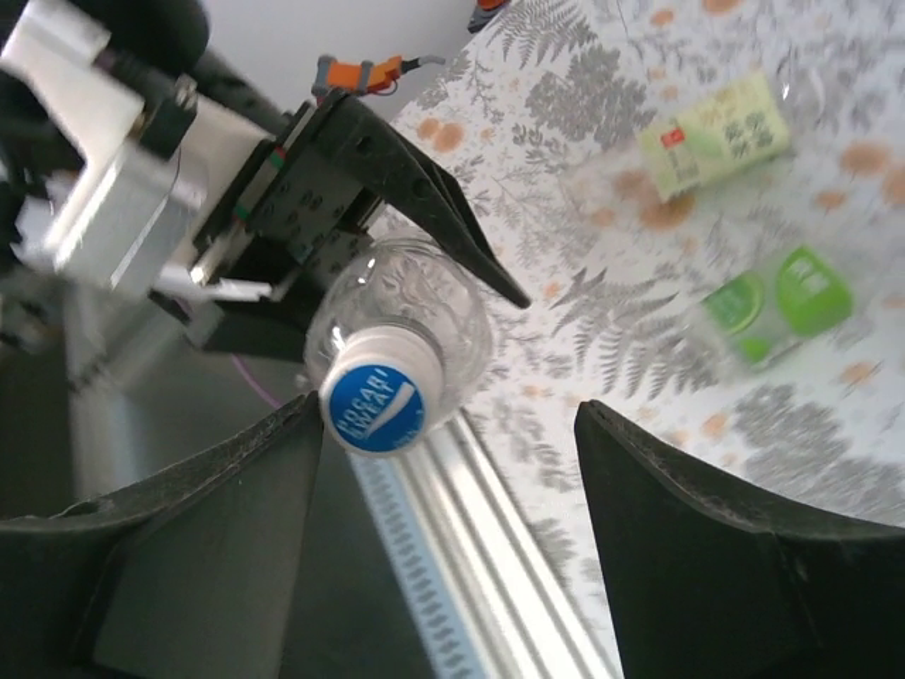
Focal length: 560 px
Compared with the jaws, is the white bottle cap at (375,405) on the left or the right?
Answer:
Left.
